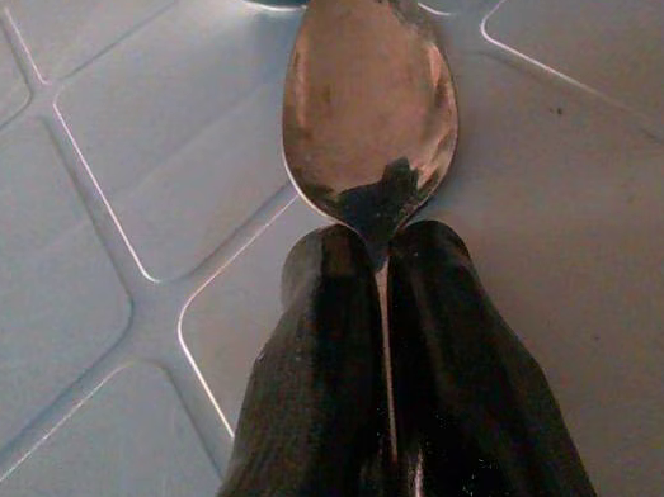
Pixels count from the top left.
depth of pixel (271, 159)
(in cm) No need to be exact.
About 12 cm.
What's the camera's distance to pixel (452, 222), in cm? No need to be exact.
Around 10 cm.
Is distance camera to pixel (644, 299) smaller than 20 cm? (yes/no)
yes
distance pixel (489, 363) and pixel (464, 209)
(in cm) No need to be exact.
Approximately 5 cm.
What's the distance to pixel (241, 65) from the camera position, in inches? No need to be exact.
Its depth is about 6 in.
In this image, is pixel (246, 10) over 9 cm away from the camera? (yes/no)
yes
